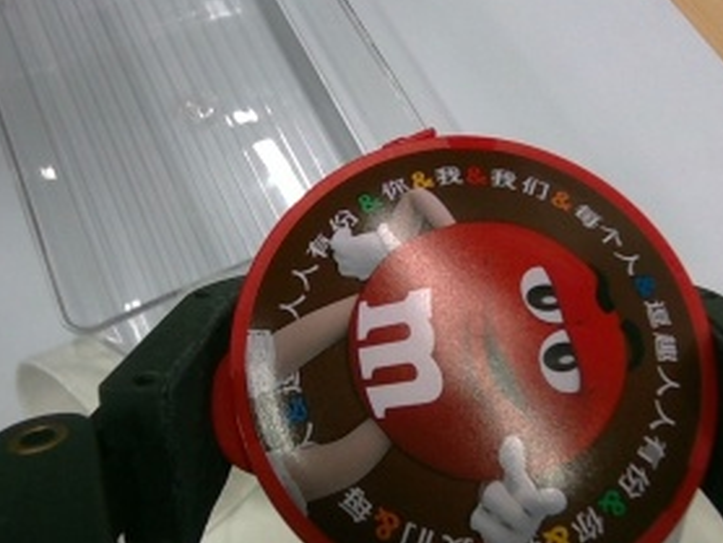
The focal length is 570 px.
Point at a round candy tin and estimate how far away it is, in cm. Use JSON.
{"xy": [472, 359], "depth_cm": 8.0}
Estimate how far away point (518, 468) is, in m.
0.076
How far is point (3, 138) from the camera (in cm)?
29.7
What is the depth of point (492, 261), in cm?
8.4
